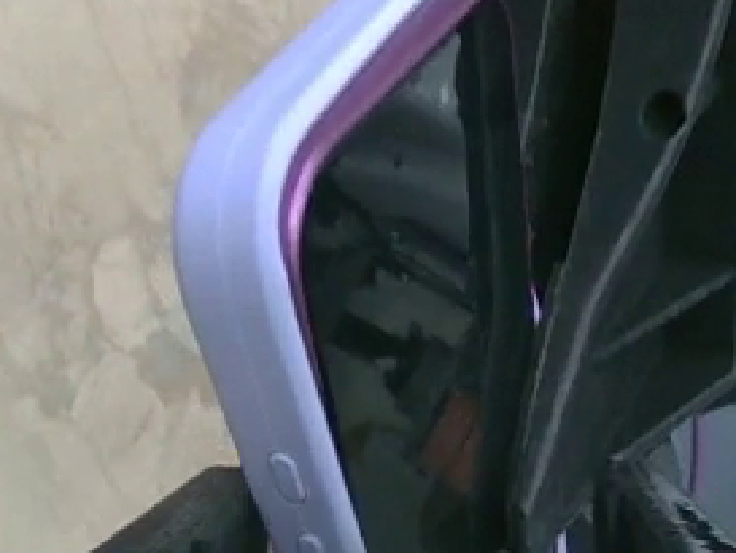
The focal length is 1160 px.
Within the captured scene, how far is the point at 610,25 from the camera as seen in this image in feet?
0.687

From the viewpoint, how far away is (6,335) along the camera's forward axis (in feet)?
1.318

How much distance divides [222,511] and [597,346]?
0.094m

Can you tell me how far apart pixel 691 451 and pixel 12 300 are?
347mm

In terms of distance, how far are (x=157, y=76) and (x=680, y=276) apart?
316 mm

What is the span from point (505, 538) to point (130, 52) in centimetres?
34.7

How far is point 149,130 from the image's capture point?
0.473 metres

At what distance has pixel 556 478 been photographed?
0.619 feet

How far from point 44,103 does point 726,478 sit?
394 millimetres

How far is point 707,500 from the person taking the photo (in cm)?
59.2

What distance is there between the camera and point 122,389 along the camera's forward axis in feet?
1.380

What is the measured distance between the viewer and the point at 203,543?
11.4 centimetres

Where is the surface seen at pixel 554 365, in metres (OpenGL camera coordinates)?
(0.031, -0.015, -0.188)

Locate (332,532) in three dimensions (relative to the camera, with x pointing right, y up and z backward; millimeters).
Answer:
(-3, -28, -125)

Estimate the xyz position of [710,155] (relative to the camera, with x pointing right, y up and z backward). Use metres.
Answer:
(0.064, 0.023, -0.211)

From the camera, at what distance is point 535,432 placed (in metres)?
0.184

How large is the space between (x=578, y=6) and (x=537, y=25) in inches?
0.44

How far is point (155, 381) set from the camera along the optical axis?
429mm
